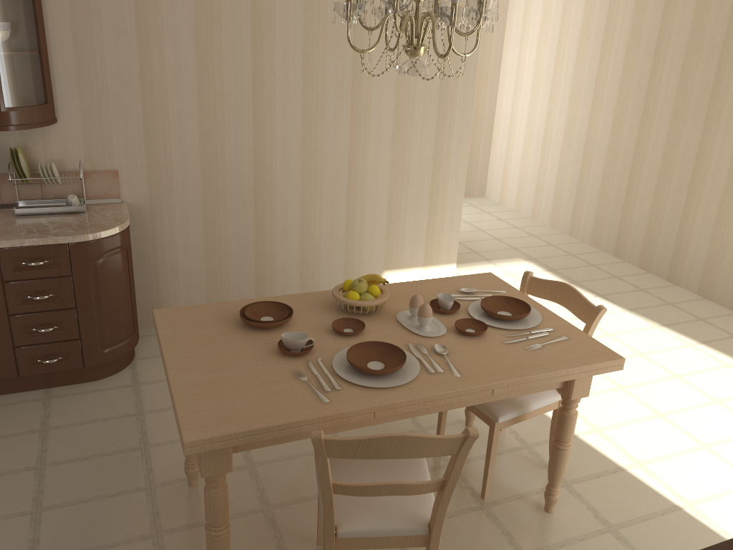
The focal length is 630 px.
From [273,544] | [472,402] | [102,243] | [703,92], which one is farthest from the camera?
[703,92]

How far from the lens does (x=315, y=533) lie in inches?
97.6

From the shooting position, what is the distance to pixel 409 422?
126 inches

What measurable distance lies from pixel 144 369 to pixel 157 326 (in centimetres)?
133

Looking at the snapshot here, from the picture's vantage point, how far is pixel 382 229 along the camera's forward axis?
442 cm

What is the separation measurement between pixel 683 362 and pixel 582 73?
318cm

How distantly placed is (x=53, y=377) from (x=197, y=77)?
1816mm

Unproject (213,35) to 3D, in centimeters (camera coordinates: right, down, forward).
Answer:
(-86, -134, 356)

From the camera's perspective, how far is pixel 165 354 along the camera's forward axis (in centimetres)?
217

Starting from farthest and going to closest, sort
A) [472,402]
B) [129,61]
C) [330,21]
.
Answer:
[330,21], [129,61], [472,402]

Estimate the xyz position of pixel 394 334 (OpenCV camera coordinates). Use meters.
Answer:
(0.11, 0.23, 2.40)

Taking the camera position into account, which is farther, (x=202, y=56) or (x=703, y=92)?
(x=703, y=92)

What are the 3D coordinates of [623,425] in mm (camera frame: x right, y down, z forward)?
(1329, 777, 3288)

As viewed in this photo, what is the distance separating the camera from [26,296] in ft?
10.2

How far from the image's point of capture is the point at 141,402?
3.26 metres

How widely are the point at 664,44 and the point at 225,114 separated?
362 centimetres

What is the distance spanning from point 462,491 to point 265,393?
121cm

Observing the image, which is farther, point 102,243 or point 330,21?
point 330,21

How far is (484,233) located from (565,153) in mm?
1131

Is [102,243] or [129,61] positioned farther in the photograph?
[129,61]

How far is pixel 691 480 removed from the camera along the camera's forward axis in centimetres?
290

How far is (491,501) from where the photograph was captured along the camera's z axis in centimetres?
270

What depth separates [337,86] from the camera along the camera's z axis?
3935mm
